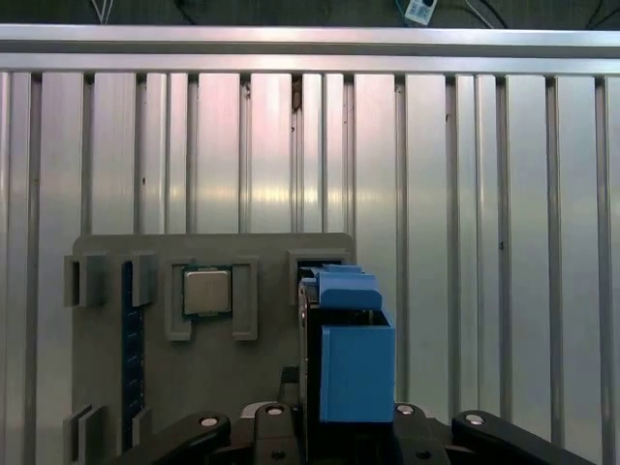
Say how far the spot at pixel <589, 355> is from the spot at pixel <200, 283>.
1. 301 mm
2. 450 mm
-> 1. 301 mm
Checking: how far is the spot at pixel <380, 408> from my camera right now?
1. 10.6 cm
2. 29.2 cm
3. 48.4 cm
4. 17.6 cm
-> 1. 10.6 cm
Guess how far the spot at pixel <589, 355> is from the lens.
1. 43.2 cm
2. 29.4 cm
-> 2. 29.4 cm
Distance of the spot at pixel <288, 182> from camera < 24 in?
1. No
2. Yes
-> 2. Yes
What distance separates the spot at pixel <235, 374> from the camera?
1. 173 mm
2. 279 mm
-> 2. 279 mm
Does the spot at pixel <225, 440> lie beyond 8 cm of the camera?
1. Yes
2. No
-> 1. Yes
